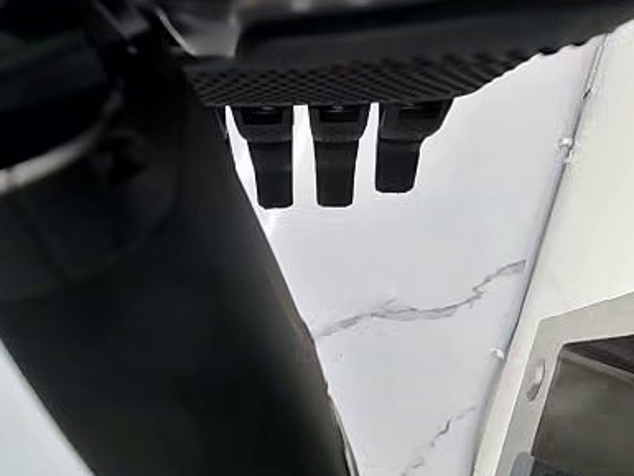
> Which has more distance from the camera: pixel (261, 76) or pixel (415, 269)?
pixel (415, 269)
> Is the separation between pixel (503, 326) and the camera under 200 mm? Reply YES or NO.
NO
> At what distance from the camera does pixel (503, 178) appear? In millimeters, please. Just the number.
516
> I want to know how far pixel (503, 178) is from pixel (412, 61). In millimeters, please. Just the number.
484
